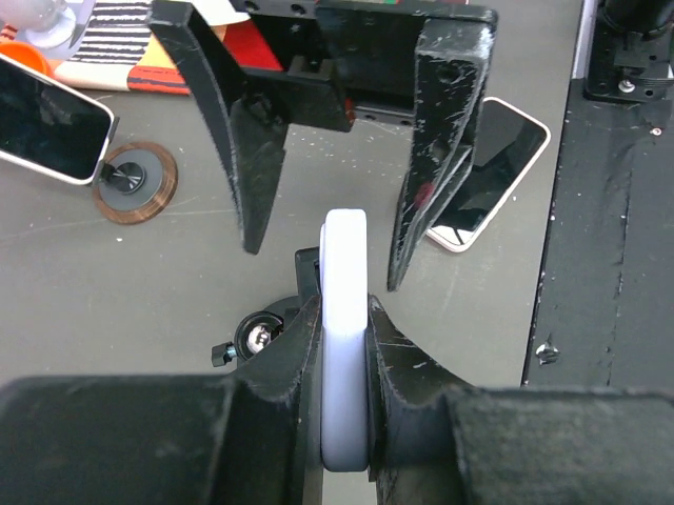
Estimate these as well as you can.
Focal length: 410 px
closer to viewer pixel (477, 83) vs pixel (30, 86) = Pixel (477, 83).
pixel (197, 174) depth (from camera) = 427 mm.
pixel (534, 307) depth value = 351 mm.
farther from camera (pixel (350, 282) vs pixel (603, 409)) = Pixel (350, 282).
lens-to-pixel (549, 132) distance = 380 mm.
